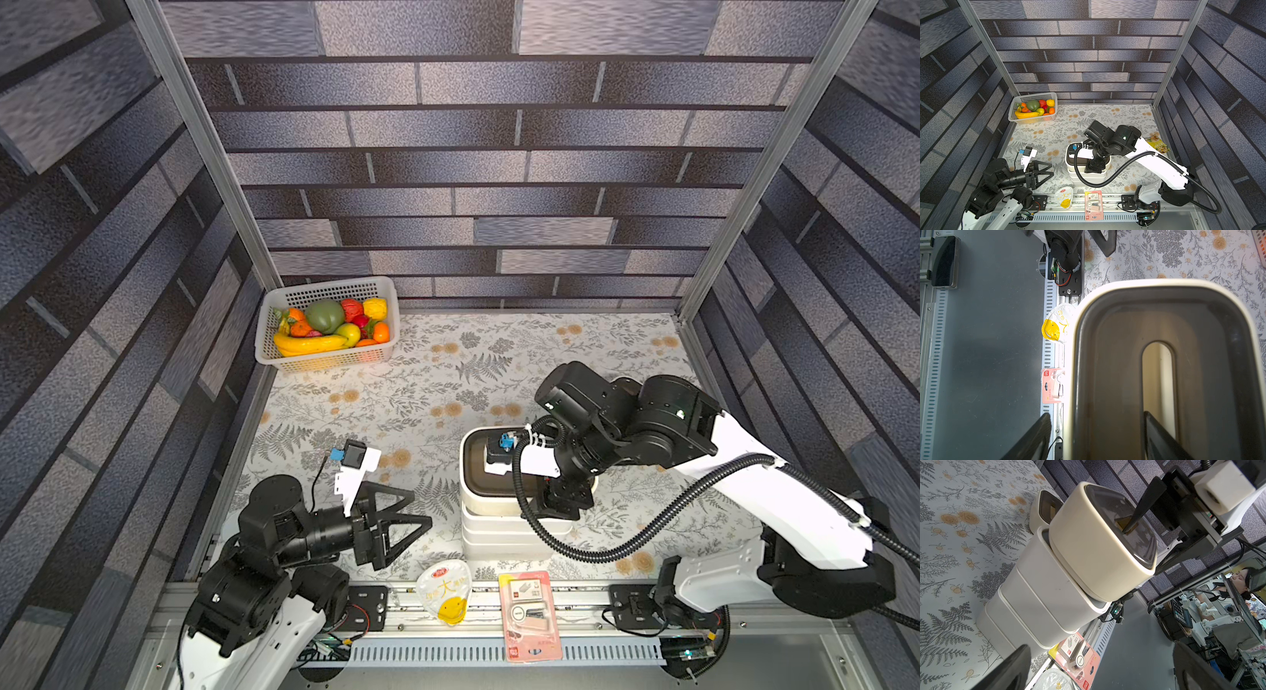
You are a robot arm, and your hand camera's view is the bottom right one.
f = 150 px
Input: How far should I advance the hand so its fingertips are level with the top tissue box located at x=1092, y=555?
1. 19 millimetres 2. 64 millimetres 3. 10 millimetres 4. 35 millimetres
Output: 2. 64 millimetres
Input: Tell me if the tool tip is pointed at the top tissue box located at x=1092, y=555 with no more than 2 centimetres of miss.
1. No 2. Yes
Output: 1. No
